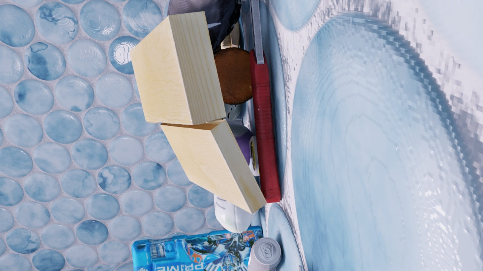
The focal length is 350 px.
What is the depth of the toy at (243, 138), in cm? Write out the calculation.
Opposite edges: (231, 120), (236, 233)
True size ≈ 21.1 cm
Size in pixels = √((236 − 231)² + (233 − 120)²) = 113 px
Distance = focal length × true size / size in pixels = 350 × 21.1 / 113 = 65.4 cm
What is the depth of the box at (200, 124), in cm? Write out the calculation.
Opposite edges: (182, 13), (246, 211)
True size ≈ 30.5 cm
Size in pixels = √((246 − 182)² + (211 − 13)²) = 208 px
Distance = focal length × true size / size in pixels = 350 × 30.5 / 208 = 51.3 cm
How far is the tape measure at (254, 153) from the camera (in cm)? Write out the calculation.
Opposite edges: (251, 136), (255, 176)
True size ≈ 6.4 cm
Size in pixels = √((255 − 251)² + (176 − 136)²) = 40 px
Distance = focal length × true size / size in pixels = 350 × 6.4 / 40 = 56.0 cm
